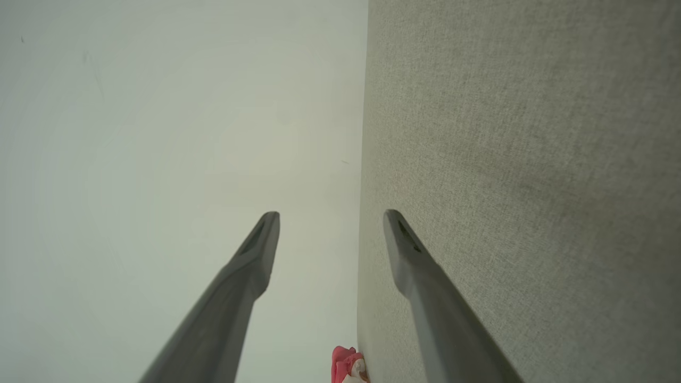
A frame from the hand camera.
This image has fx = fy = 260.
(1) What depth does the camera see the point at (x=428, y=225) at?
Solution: 21.1 cm
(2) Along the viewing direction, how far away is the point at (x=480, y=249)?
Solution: 15.9 cm
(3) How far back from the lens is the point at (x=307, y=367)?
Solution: 105.0 cm
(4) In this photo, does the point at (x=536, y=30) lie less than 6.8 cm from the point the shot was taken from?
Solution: nope
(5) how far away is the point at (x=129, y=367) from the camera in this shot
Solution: 91.6 cm
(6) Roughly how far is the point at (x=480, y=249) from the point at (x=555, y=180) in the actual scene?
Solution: 6.3 cm
